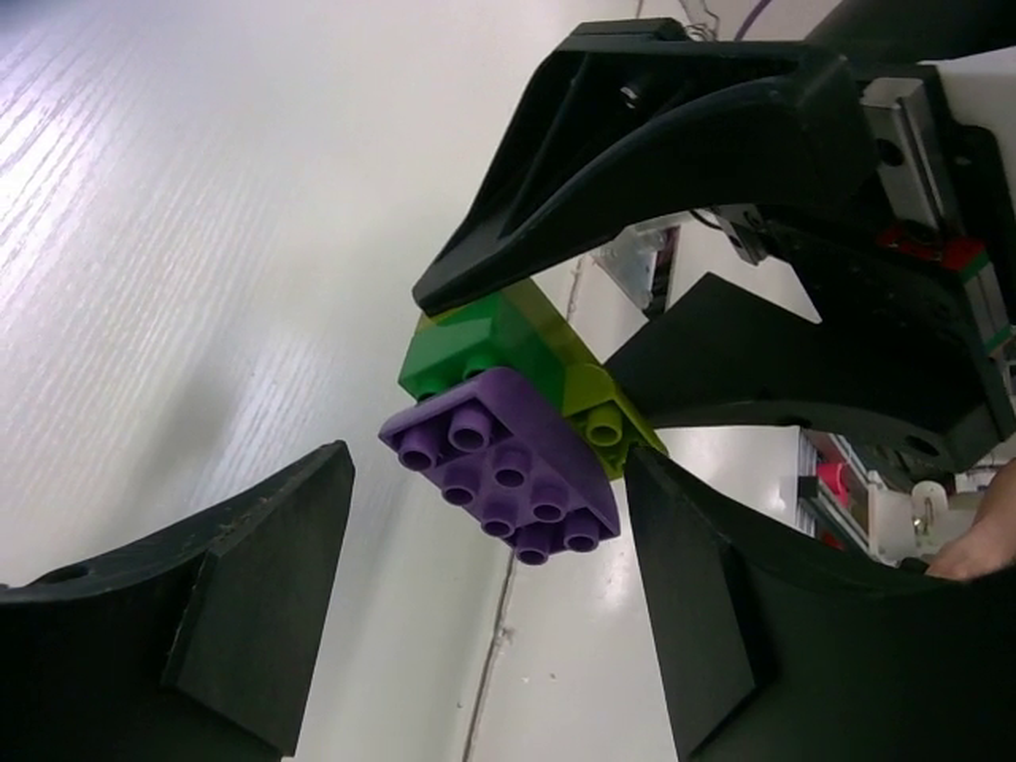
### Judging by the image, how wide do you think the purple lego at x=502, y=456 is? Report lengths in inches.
Approximately 1.4 inches

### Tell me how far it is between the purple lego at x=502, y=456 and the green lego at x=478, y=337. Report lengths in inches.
Approximately 1.2 inches

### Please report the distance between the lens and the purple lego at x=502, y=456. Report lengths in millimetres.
Approximately 151 millimetres

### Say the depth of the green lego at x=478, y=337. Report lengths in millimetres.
Approximately 153 millimetres

